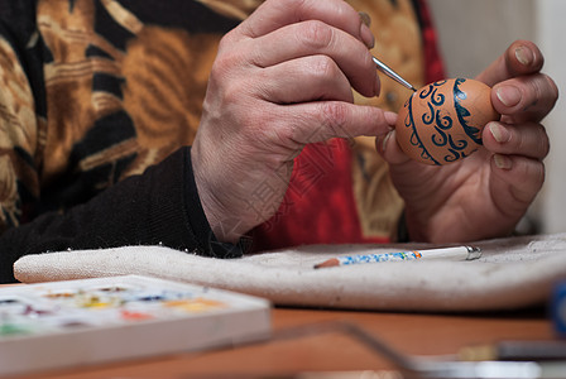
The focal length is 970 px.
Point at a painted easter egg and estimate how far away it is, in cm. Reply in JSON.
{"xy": [445, 120], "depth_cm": 48.0}
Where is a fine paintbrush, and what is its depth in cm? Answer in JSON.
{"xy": [392, 73], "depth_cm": 53.5}
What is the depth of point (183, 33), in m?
0.659
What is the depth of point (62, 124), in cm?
62.9
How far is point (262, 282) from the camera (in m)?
0.388
